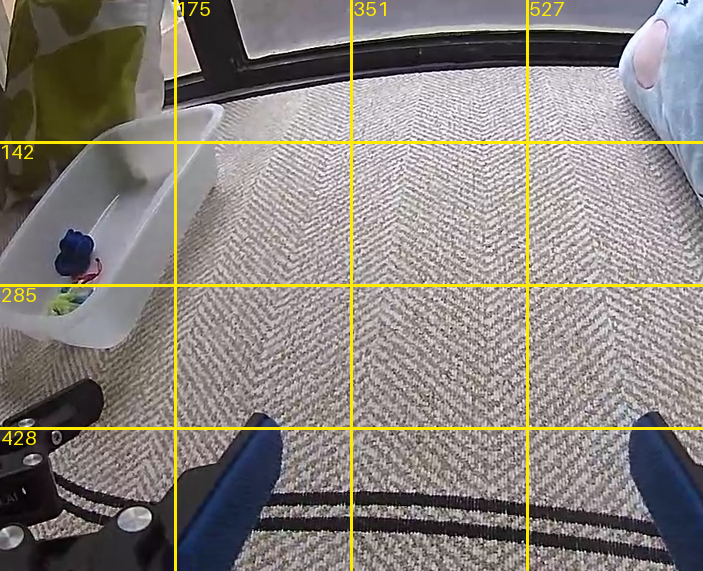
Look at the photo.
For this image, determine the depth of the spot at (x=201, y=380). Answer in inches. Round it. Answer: 13 inches
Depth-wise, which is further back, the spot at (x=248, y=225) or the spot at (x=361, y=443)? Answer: the spot at (x=248, y=225)
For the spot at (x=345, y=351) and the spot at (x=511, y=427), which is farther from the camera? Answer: the spot at (x=345, y=351)
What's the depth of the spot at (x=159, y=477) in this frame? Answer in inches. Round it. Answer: 11 inches
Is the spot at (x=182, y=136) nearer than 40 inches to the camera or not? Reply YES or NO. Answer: YES
